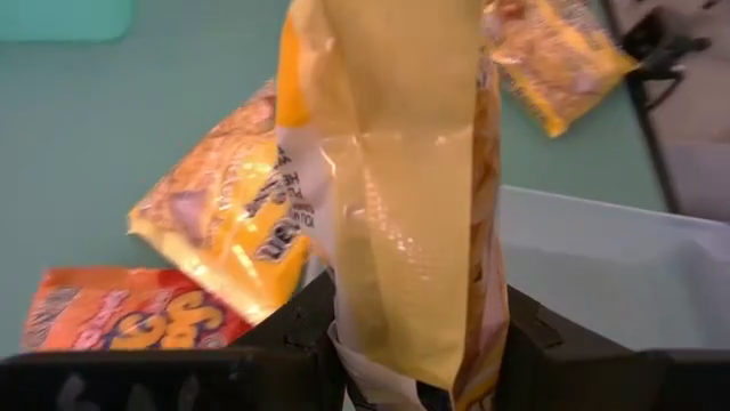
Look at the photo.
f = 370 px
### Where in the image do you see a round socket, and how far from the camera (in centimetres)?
There isn't a round socket in this view.

### Locate a yellow packet and estimate the distance from the camera (centimetres).
(399, 341), 6.1cm

